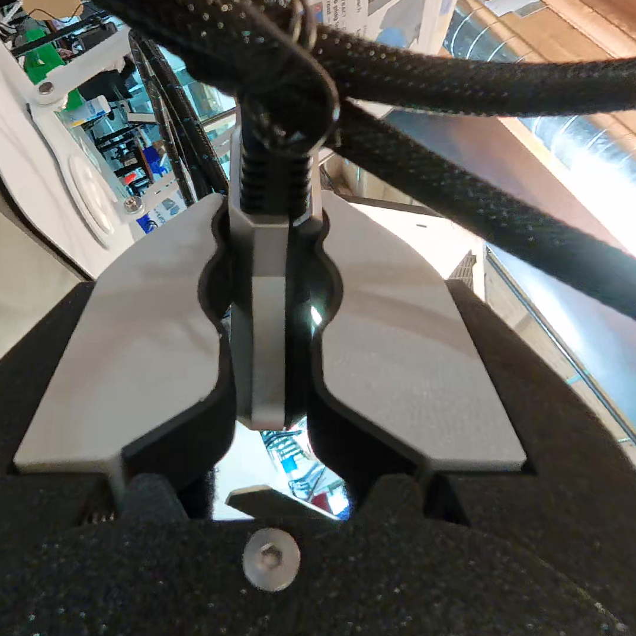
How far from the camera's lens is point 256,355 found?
0.104 m

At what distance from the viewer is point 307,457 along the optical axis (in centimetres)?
289.1

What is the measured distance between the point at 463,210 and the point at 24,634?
0.242 ft

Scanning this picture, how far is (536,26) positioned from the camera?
259.4 cm

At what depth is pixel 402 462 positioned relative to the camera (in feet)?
0.230

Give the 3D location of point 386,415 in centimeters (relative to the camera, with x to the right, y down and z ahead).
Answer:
(0.9, 1.3, 7.3)

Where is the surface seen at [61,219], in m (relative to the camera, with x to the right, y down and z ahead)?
(-0.149, -0.058, 0.256)

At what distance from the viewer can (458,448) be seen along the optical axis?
7.1cm

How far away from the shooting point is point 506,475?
0.226 feet

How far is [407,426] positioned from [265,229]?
44mm

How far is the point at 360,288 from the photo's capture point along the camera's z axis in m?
0.093

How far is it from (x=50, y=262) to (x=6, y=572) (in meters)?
0.213

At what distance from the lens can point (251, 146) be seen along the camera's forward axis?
8.4 cm

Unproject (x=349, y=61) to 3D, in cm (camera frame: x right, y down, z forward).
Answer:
(0.4, -3.8, 6.4)

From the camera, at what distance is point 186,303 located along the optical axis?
8.7 centimetres
